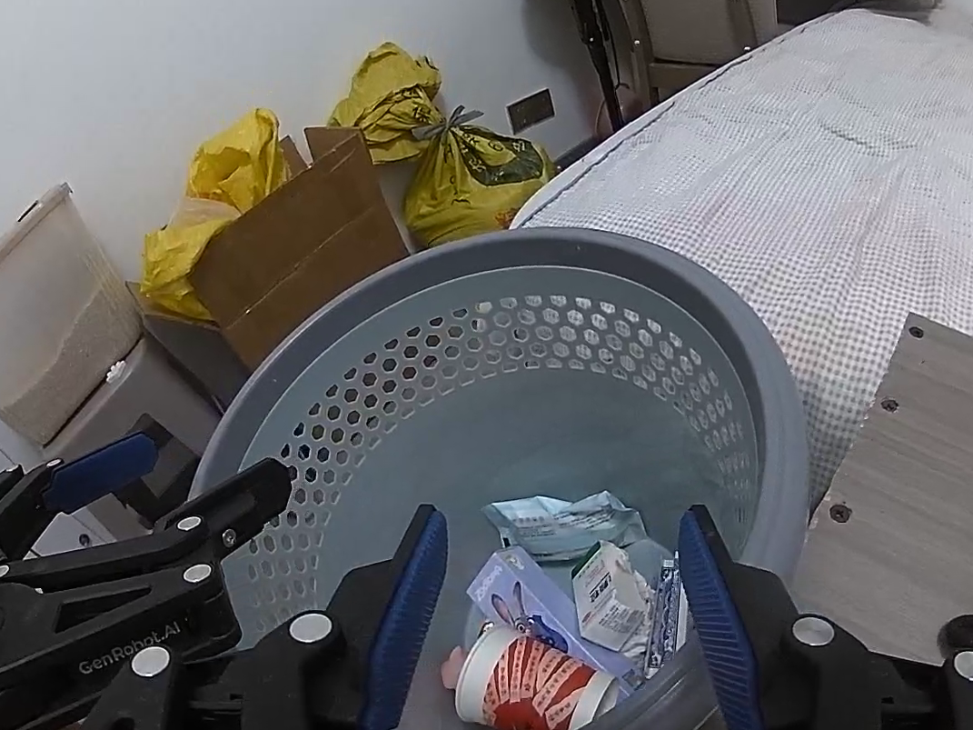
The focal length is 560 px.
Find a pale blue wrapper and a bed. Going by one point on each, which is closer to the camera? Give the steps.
Pale blue wrapper: at (560, 515), depth ≈ 39.7 cm
Bed: at (968, 155), depth ≈ 47.0 cm
Compare the depths: 39.7 < 47.0
Closer to the camera: pale blue wrapper
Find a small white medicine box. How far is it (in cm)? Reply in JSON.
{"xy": [610, 593], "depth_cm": 33.8}
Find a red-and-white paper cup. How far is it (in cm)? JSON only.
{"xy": [532, 688], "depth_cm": 28.5}
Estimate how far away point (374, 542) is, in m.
0.328
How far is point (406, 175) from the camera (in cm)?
122.3
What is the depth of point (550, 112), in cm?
152.9
